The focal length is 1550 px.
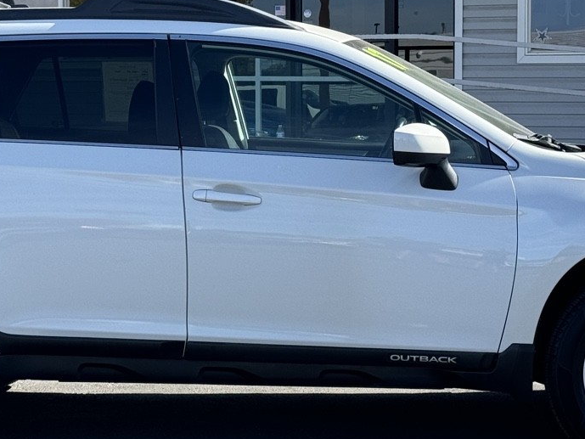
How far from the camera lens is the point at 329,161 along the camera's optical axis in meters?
5.77

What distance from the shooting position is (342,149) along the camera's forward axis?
583cm

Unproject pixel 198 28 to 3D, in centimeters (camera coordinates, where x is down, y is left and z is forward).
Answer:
(-75, 37, 606)

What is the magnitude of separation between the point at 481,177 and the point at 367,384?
881mm

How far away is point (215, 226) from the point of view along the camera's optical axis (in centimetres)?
577

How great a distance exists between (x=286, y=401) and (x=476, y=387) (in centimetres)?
169

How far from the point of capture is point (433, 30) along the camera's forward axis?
1430cm

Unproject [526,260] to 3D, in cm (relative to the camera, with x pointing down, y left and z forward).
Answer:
(15, -86, 569)

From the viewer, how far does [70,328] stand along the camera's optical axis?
587cm

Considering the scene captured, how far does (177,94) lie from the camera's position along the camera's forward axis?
5.96m

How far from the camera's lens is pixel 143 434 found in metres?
6.62

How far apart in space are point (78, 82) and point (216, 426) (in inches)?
66.4

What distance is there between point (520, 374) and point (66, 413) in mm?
2279

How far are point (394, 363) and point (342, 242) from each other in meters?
0.49

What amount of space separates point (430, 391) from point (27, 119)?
263 centimetres

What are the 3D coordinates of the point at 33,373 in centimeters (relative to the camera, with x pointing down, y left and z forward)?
(59, 99, 594)

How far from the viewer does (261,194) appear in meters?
5.76

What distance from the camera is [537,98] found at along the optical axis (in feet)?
45.6
